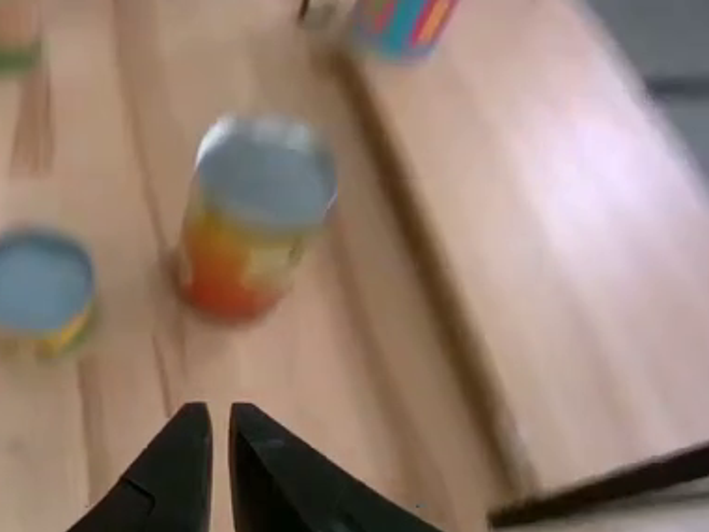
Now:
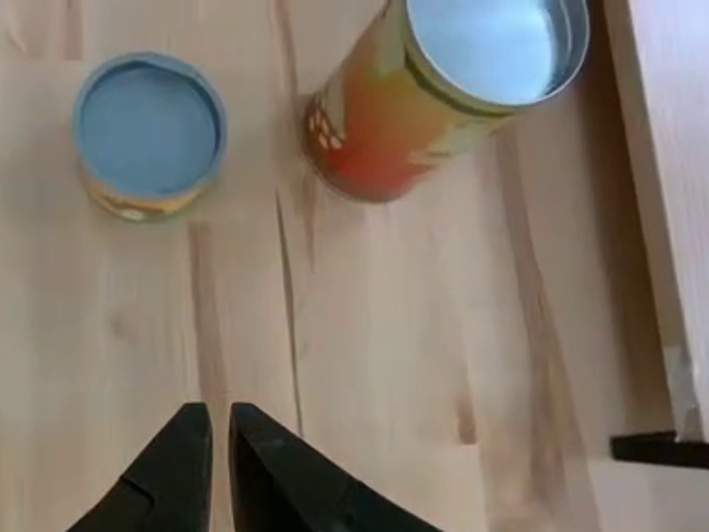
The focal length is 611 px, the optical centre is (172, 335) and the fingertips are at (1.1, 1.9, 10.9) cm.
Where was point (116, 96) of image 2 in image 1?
[9, 261]
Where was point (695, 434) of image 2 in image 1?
[533, 483]
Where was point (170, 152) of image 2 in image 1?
[51, 296]
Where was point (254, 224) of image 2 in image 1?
[134, 354]
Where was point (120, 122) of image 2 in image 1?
[13, 280]
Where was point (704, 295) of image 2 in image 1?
[515, 370]
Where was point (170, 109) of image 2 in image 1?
[52, 268]
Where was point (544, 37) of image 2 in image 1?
[311, 174]
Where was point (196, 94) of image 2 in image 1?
[73, 255]
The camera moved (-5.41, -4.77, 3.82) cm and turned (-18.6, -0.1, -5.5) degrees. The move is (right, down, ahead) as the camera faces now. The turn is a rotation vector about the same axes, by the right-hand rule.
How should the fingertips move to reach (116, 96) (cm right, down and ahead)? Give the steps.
In image 1: (9, 261)
Lens distortion: small
Without the rotation = (9, 261) rotated by (18.6, 0.1, 5.5) degrees = (12, 26)
Shift in x = 12 - 116 = -104 px
Pixels from centre = 12 - 172 = -160 px
Depth = (focal length * move right - pixels from centre * move ahead) / shift = (611 * (-5.41) - (-160) * 3.82) / (-104) = (-3305.51 - (-611.2)) / (-104) = -2694.31 / (-104) = 25.9 cm
Right of the camera = (x - centre x) * depth / focal length = (116 - 172) * 25.9 / 611 = -2.4 cm
Down from the camera = (y - centre y) * depth / focal length = (96 - 335) * 25.9 / 611 = -10.1 cm
Offset = (right, down, depth) - fingertips = (-2.4, -10.1, 25.9) - (1.1, 1.9, 10.9) = (-3.5, -12.0, 15.0) cm
Between the fingers? no
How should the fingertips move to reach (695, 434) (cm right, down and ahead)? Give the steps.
In image 1: (533, 483)
Lens distortion: small
Without the rotation = (533, 483) rotated by (18.6, 0.1, 5.5) degrees = (517, 315)
Shift in x = 517 - 695 = -178 px
Pixels from centre = 517 - 172 = 345 px
Depth = (focal length * move right - pixels from centre * move ahead) / shift = (611 * (-5.41) - 345 * 3.82) / (-178) = (-3305.51 - 1317.9) / (-178) = -4623.41 / (-178) = 26.0 cm
Right of the camera ≈ 22.6 cm
Down from the camera ≈ 4.3 cm
Offset = (right, down, depth) - fingertips = (22.6, 4.3, 26.0) - (1.1, 1.9, 10.9) = (21.5, 2.4, 15.1) cm
Between the fingers? no
